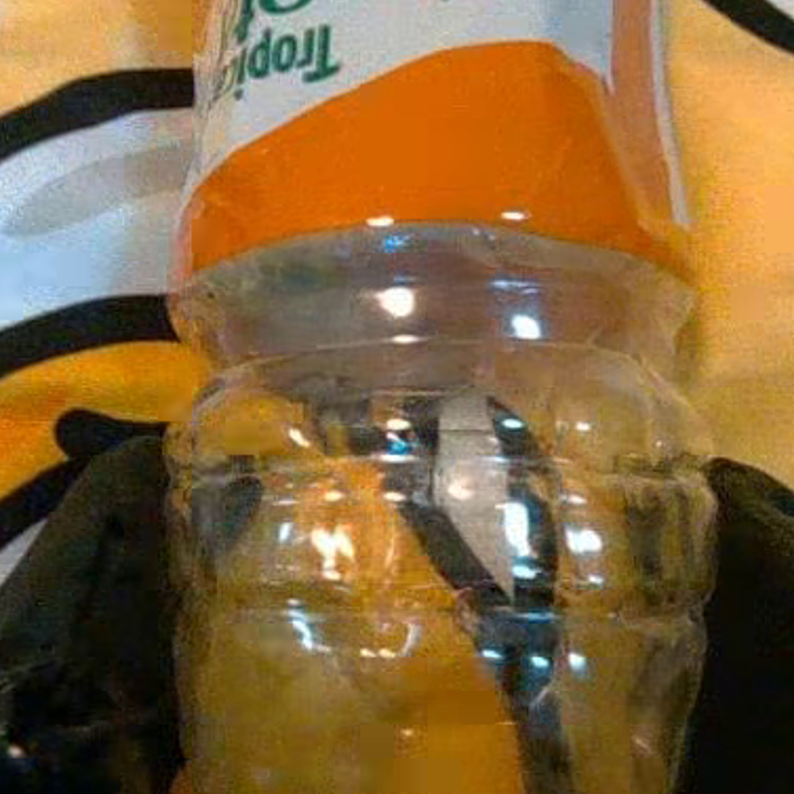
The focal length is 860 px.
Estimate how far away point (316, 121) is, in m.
0.074
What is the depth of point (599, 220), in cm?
7.2
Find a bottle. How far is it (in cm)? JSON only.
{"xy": [441, 506], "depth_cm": 6.8}
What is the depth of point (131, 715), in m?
0.069
